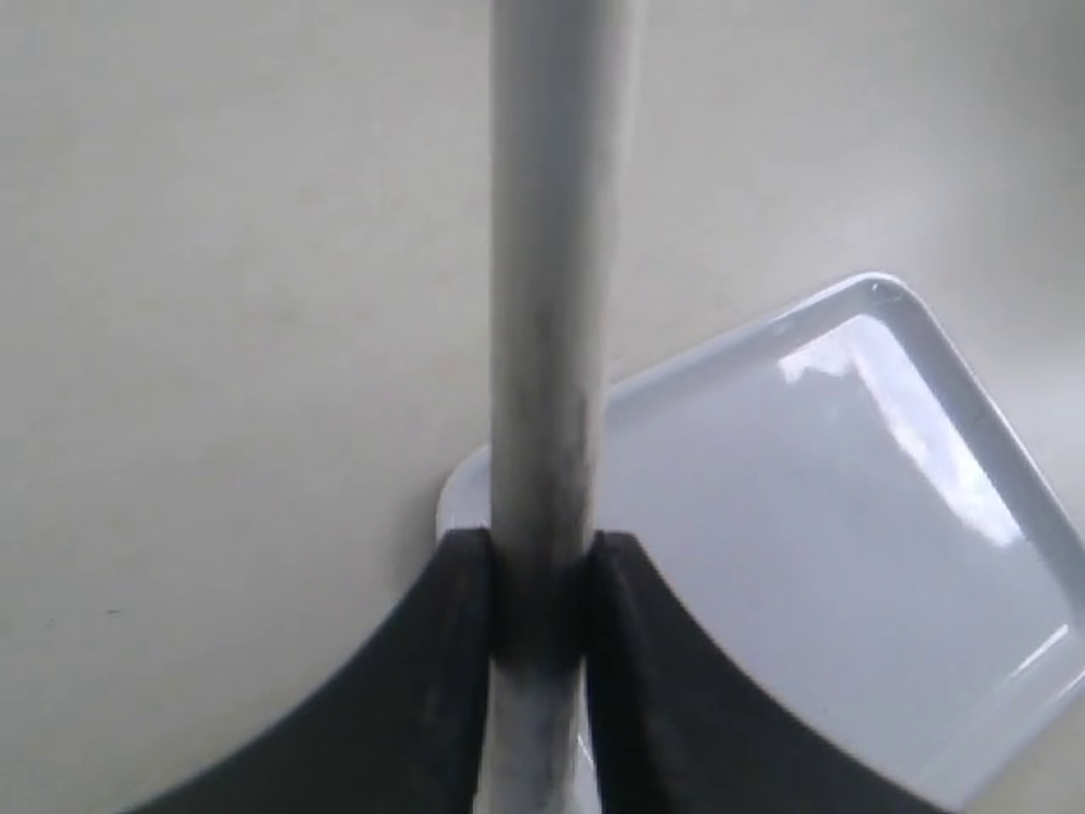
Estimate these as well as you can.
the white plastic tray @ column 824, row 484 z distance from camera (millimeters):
354
